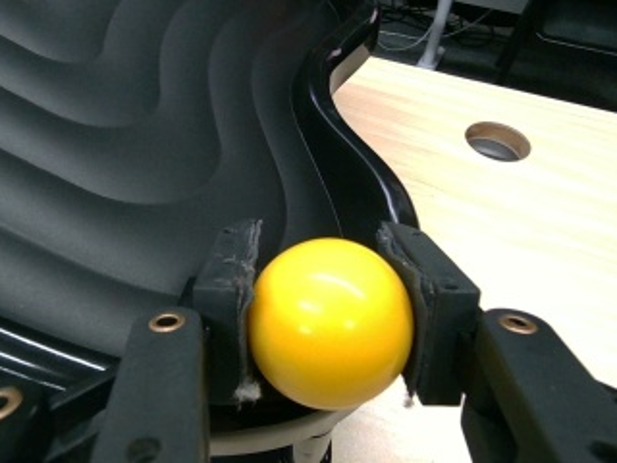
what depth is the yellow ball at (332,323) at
7.5 cm.
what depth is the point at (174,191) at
12.3 cm.
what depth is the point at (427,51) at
156.5 cm.
